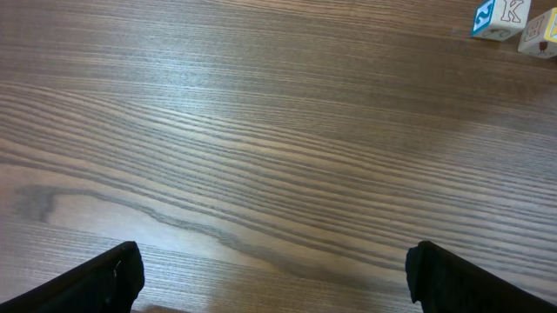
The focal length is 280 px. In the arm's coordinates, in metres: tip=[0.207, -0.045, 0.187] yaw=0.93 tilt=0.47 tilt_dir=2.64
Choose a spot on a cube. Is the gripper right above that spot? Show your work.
Cube: pixel (501, 14)
Spot straight below the gripper: (291, 191)
Error right in the image: about 0.187 m
Error up in the image: about 0.166 m
Image right, in the arm's axes = (cos(yaw), sin(yaw)) = (cos(0.93), sin(0.93)) = (0.598, 0.802)
Image up, in the arm's axes = (-sin(yaw), cos(yaw)) = (-0.802, 0.598)
Move = error right * image right + error up * image up = 0.187 * (0.598, 0.802) + 0.166 * (-0.802, 0.598) = (-0.021, 0.249) m
New position = tip + move = (0.207, -0.045) + (-0.021, 0.249) = (0.186, 0.204) m
Distance to move = sqrt((-0.021)^2 + 0.249^2) = 0.250 m
Lined up (within 0.02 m)? 0.250 >= 0.02, so no
